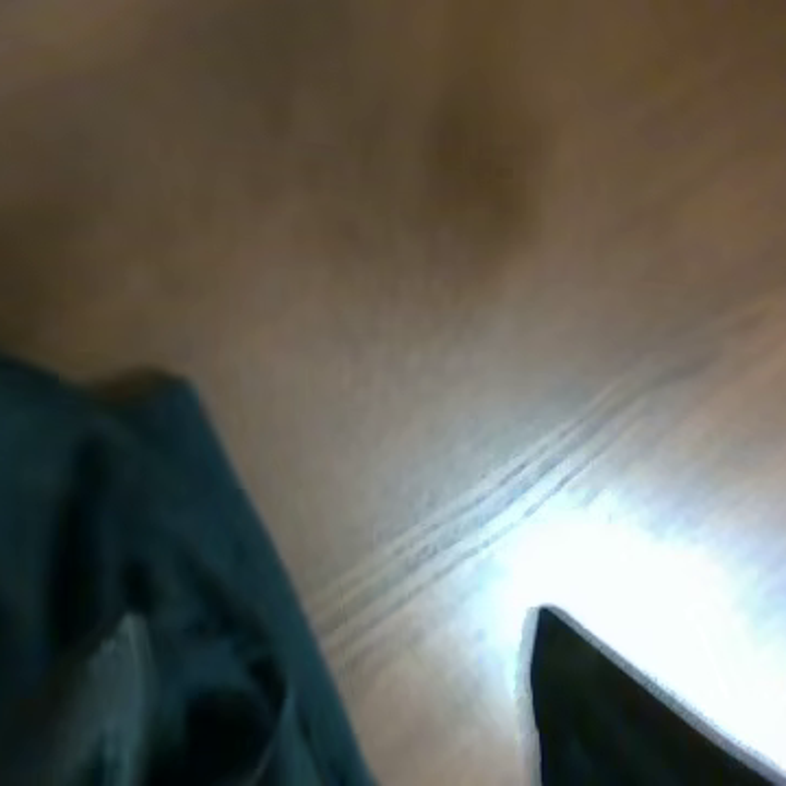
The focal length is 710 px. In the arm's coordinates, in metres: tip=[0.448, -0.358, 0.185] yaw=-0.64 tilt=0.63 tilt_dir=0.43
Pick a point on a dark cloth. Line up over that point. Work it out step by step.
Dark cloth: pixel (33, 590)
Spot straight below the gripper: (175, 523)
Offset right in the picture ≈ -0.048 m
Offset up in the picture ≈ -0.022 m
Picture right, in the arm's axes = (cos(yaw), sin(yaw)) = (cos(-0.64), sin(-0.64)) = (0.802, -0.597)
Picture up, in the arm's axes = (-sin(yaw), cos(yaw)) = (0.597, 0.802)
Move = offset right × picture right + offset up × picture up = -0.048 × (0.802, -0.597) + (-0.022) × (0.597, 0.802) = (-0.052, 0.011) m
Target = tip + move = (0.448, -0.358) + (-0.052, 0.011) = (0.396, -0.347) m
Length of the move = √((-0.052)² + 0.011²) = 0.053 m
Lined up already (within 0.02 m)? 0.053 ≥ 0.02, so no
